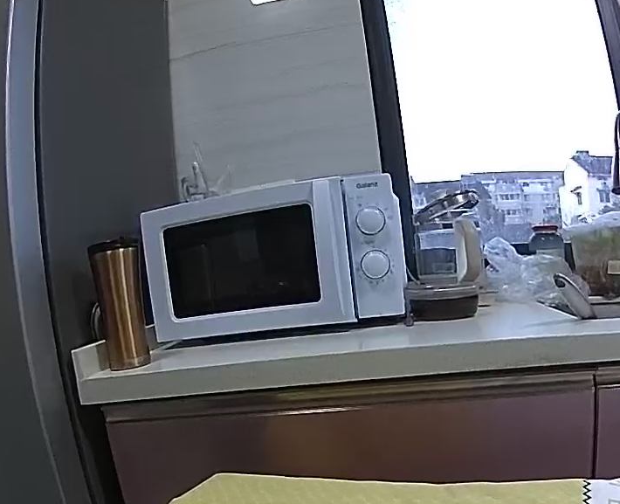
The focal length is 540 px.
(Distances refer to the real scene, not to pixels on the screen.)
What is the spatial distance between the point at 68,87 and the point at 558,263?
3.444 ft

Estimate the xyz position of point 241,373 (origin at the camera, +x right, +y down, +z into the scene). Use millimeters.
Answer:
(-94, 162, 712)

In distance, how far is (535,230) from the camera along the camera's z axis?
4.041ft

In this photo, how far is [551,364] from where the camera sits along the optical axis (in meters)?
0.644

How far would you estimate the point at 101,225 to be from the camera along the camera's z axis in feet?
3.071

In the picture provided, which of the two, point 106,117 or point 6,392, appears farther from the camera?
point 106,117

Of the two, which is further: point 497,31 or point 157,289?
point 497,31

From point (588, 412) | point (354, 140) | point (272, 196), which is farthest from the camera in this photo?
point (354, 140)

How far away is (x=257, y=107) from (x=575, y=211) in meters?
0.838

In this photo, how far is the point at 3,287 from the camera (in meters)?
0.682

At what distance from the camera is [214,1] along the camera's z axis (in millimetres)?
1322

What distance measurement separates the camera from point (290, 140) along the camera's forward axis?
1.294m

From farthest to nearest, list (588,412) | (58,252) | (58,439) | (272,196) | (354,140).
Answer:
(354,140), (272,196), (58,252), (58,439), (588,412)

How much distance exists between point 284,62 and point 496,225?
65.8 centimetres

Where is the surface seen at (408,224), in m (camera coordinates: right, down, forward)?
(0.231, -0.071, 1.275)

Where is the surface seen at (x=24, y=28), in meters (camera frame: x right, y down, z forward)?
(-0.452, -0.393, 0.729)

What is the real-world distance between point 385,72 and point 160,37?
575 millimetres

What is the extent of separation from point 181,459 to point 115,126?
0.666m

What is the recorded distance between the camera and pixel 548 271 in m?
1.088

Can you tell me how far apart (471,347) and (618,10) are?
1.255m

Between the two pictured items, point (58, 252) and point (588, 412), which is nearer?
point (588, 412)

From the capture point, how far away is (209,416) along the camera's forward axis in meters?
0.723

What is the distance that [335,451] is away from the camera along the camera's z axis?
69.0cm
